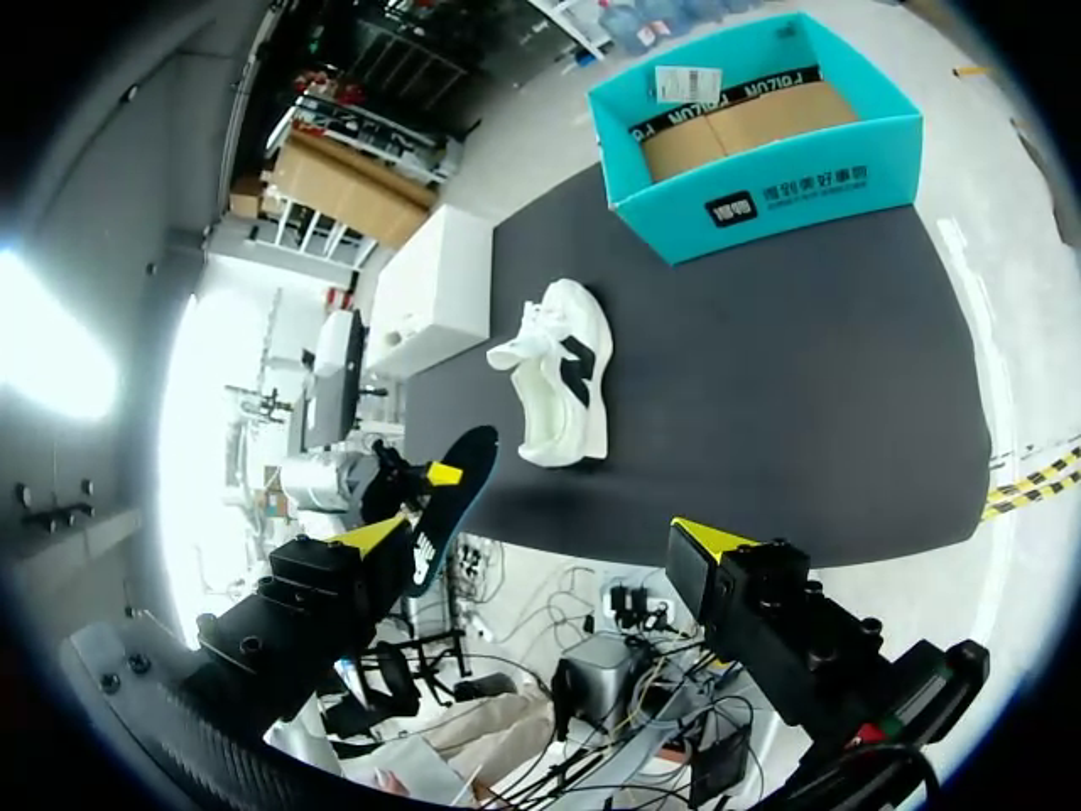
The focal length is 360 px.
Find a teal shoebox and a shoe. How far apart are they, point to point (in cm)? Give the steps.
Teal shoebox: at (696, 152), depth ≈ 43.3 cm
Shoe: at (558, 359), depth ≈ 47.6 cm
Gap across the image ≈ 40.7 cm
Depth gap = 47.6 - 43.3 = 4.3 cm
Total distance = sqrt(gap across the image^2 + depth gap^2) = sqrt(40.7^2 + 4.3^2) = 40.9 cm
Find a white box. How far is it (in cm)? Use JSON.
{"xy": [433, 291], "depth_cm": 65.0}
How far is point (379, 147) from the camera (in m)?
2.620
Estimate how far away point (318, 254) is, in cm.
435.5
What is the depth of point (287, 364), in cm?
326.6
